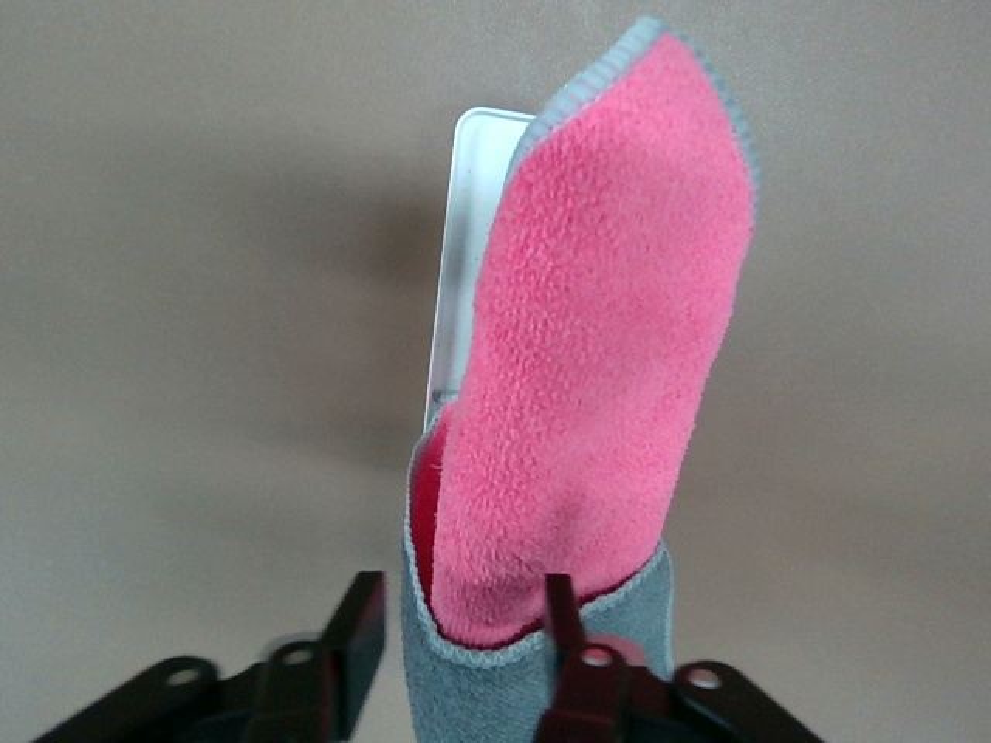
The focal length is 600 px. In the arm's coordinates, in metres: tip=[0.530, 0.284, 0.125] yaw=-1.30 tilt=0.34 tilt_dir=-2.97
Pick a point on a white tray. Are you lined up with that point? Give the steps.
White tray: at (486, 132)
Spot straight below the gripper: (463, 601)
Gap right in the image ~ 0.004 m
Gap up in the image ~ 0.115 m
Image right, in the arm's axes = (cos(yaw), sin(yaw)) = (cos(-1.30), sin(-1.30)) = (0.267, -0.964)
Image up, in the arm's axes = (-sin(yaw), cos(yaw)) = (0.964, 0.267)
Move = gap right * image right + gap up * image up = 0.004 * (0.267, -0.964) + 0.115 * (0.964, 0.267) = (0.112, 0.027) m
Target = tip + move = (0.530, 0.284) + (0.112, 0.027) = (0.642, 0.311) m
Distance to move = sqrt(0.112**2 + 0.027**2) = 0.115 m
Lined up (within 0.02 m)? 0.115 >= 0.02, so no
